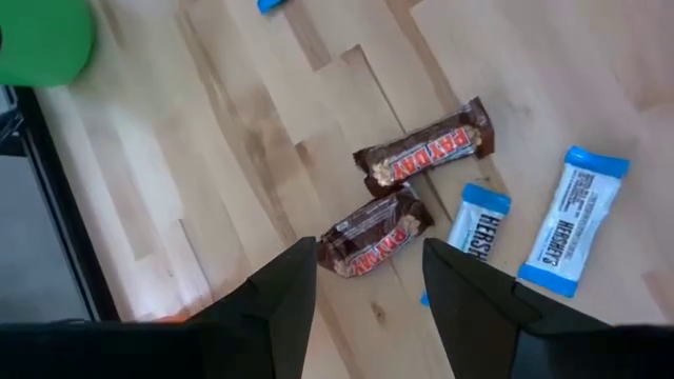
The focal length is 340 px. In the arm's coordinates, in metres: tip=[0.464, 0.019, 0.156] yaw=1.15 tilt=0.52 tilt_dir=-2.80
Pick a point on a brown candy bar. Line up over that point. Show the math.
Brown candy bar: pixel (371, 235)
Going straight down, the gripper lands at: (430, 222)
Error right in the image ≈ -0.042 m
Error up in the image ≈ -0.009 m
Image right, in the arm's axes = (cos(yaw), sin(yaw)) = (cos(1.15), sin(1.15)) = (0.408, 0.913)
Image up, in the arm's axes = (-sin(yaw), cos(yaw)) = (-0.913, 0.408)
Move = error right * image right + error up * image up = -0.042 * (0.408, 0.913) + (-0.009) * (-0.913, 0.408) = (-0.009, -0.042) m
New position = tip + move = (0.464, 0.019) + (-0.009, -0.042) = (0.455, -0.023) m
Distance to move = sqrt((-0.009)^2 + (-0.042)^2) = 0.043 m
Already lined up (within 0.02 m)? 0.043 >= 0.02, so no
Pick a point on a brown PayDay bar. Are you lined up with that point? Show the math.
Brown PayDay bar: pixel (457, 137)
Going straight down, the gripper lands at: (430, 222)
Error right in the image ≈ 0.020 m
Error up in the image ≈ 0.059 m
Image right, in the arm's axes = (cos(yaw), sin(yaw)) = (cos(1.15), sin(1.15)) = (0.408, 0.913)
Image up, in the arm's axes = (-sin(yaw), cos(yaw)) = (-0.913, 0.408)
Move = error right * image right + error up * image up = 0.020 * (0.408, 0.913) + 0.059 * (-0.913, 0.408) = (-0.046, 0.042) m
New position = tip + move = (0.464, 0.019) + (-0.046, 0.042) = (0.418, 0.061) m
Distance to move = sqrt((-0.046)^2 + 0.042^2) = 0.062 m
Lined up (within 0.02 m)? 0.062 >= 0.02, so no
